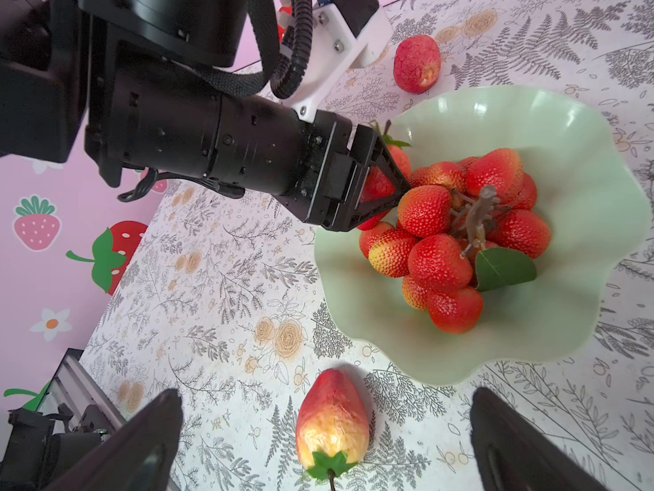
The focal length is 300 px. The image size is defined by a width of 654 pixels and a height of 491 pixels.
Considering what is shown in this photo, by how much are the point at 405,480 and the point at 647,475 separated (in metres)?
0.14

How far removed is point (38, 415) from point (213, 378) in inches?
7.74

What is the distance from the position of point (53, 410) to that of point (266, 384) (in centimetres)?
52.7

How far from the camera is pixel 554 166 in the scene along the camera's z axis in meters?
0.22

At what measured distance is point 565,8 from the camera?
1.007ft

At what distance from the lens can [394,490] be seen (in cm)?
22.8

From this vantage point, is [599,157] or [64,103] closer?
[64,103]

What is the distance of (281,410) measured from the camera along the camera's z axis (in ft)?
1.01

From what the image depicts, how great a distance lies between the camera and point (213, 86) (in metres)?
0.15

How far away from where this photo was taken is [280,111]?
16.7 cm

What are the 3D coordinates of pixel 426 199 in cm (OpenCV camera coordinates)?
(7.1, -3.1, 21.0)

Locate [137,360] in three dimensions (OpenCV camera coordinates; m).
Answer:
(-0.307, 0.174, 0.484)

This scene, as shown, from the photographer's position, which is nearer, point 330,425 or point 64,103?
point 64,103

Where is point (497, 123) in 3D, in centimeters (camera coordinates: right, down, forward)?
(15.0, -10.0, 25.7)

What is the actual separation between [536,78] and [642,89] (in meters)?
0.08

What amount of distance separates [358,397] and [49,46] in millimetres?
270

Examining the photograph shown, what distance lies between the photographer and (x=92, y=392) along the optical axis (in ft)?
1.70

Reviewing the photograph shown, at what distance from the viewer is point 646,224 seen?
0.16m

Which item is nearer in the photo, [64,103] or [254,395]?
[64,103]

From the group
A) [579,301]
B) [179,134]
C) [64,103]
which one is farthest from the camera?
[579,301]

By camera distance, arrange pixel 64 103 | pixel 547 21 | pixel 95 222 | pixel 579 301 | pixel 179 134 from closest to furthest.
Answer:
pixel 64 103
pixel 179 134
pixel 579 301
pixel 547 21
pixel 95 222

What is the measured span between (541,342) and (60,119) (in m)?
0.26

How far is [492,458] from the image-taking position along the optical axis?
0.277 ft
